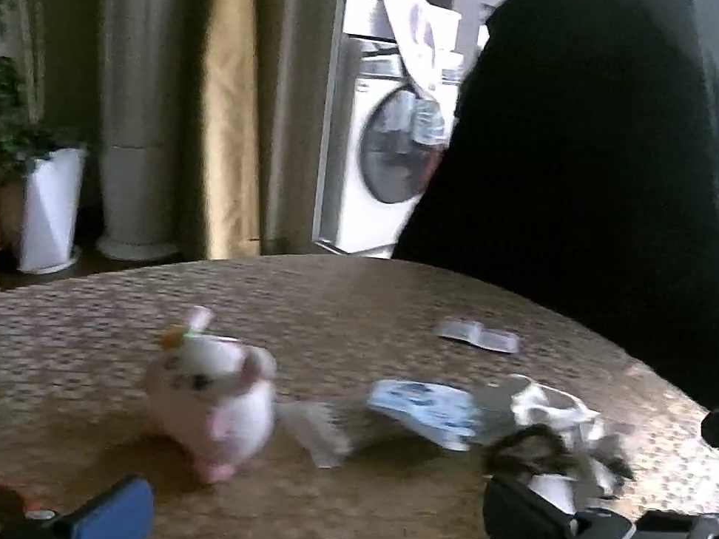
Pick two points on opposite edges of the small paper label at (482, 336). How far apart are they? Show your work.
True span: about 9.8 cm
Edges: (440, 324), (519, 347)
Span in the image = sqrt((519 - 440)^2 + (347 - 324)^2) = 82 px
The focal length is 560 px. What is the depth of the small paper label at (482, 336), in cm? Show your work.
Distance from the camera = focal length * true span / span in the image = 560 * 9.8 / 82 = 66.9 cm
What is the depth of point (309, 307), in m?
0.653
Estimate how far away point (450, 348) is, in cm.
60.3
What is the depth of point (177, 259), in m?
1.825
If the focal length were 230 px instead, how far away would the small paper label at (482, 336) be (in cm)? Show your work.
Distance from the camera = focal length * true span / span in the image = 230 * 9.8 / 82 = 27.5 cm
